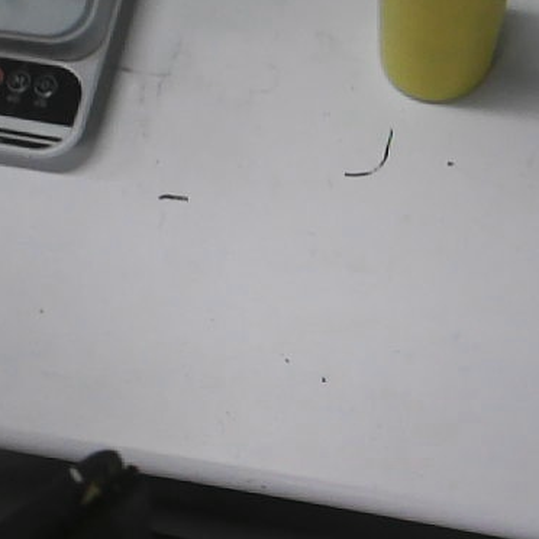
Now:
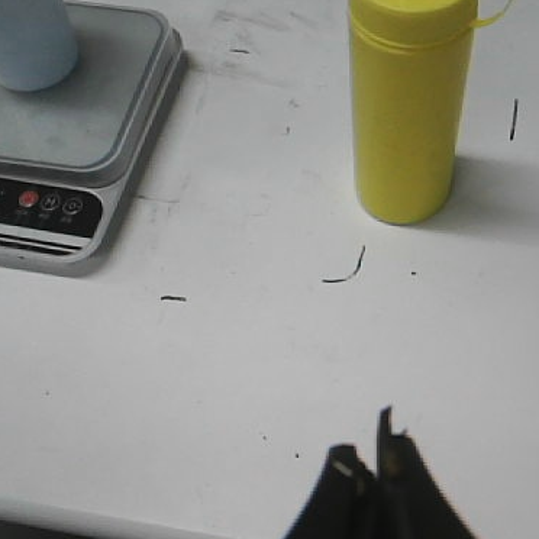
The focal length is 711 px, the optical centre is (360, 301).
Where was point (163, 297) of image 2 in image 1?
[161, 197]
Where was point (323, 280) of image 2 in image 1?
[345, 173]
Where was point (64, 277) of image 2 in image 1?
[45, 172]
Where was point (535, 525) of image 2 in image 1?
out of view
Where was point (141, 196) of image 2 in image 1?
[125, 68]
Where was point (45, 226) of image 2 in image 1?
[16, 112]
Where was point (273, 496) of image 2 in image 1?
[299, 424]
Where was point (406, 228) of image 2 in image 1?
[442, 106]
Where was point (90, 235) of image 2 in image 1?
[70, 122]
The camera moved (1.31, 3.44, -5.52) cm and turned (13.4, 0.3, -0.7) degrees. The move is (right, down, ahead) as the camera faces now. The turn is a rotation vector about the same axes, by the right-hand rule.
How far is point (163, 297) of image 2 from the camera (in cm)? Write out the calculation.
In image 1: (161, 197)
Lens distortion: small
Corrected for the turn = (161, 197) rotated by (-13.4, -0.3, 0.7) degrees = (159, 362)
Disparity in y = 362 − 297 = 65 px
Pixels from centre = 362 − 301 = 61 px
Depth = (focal length × move down − pixels from centre × move ahead) / disparity = (711 × 3.44 − 61 × (-5.52)) / 65 = (2445.84 − (-336.72)) / 65 = 2782.56 / 65 = 42.8 cm
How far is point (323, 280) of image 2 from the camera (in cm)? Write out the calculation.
In image 1: (345, 173)
Lens distortion: small
Corrected for the turn = (345, 173) rotated by (-13.4, -0.3, 0.7) degrees = (342, 340)
Disparity in y = 340 − 280 = 60 px
Pixels from centre = 340 − 301 = 39 px
Depth = (focal length × move down − pixels from centre × move ahead) / disparity = (711 × 3.44 − 39 × (-5.52)) / 60 = (2445.84 − (-215.28)) / 60 = 2661.12 / 60 = 44.4 cm
